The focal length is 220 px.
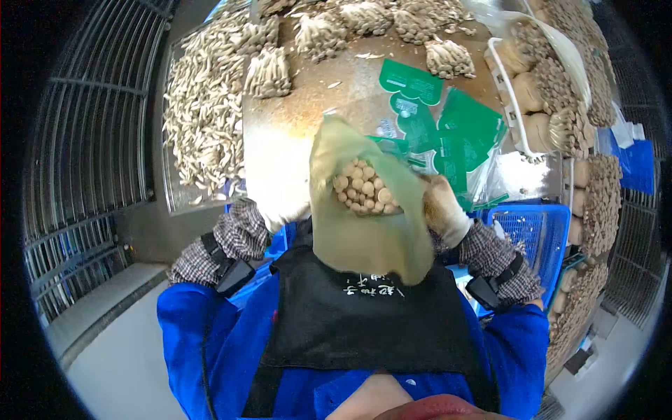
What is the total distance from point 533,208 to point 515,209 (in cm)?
12.9

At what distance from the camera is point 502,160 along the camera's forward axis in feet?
1.91

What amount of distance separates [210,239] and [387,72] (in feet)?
2.07

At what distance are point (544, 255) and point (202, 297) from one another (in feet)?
4.45

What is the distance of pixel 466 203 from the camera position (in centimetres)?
62.5

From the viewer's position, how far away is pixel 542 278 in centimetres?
76.1

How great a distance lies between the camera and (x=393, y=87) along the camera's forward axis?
1.822 feet

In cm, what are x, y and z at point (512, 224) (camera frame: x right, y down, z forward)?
(82.2, 7.7, 84.0)

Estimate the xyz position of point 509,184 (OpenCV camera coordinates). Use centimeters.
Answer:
(57.5, -8.9, 60.4)

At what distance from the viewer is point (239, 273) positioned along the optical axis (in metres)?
0.29

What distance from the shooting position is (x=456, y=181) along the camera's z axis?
0.61 m

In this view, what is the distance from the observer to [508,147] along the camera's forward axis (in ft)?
1.88

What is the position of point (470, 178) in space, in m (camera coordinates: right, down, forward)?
(0.393, -0.101, 0.606)

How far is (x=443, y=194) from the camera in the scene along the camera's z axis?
330mm

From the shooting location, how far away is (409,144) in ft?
1.91
